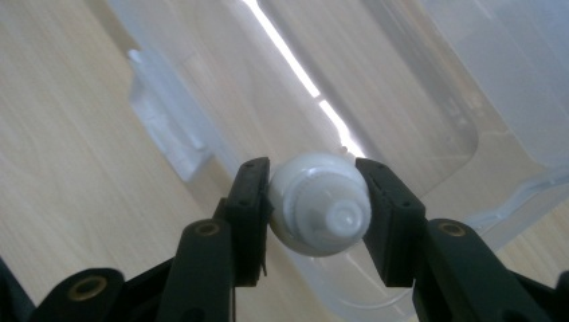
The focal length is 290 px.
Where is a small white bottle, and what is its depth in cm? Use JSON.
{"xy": [321, 212], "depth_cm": 7.6}
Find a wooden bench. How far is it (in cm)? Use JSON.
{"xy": [61, 134], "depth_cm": 24.3}
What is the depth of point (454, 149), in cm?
25.0
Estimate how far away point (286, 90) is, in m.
0.248
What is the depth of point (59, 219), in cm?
24.2
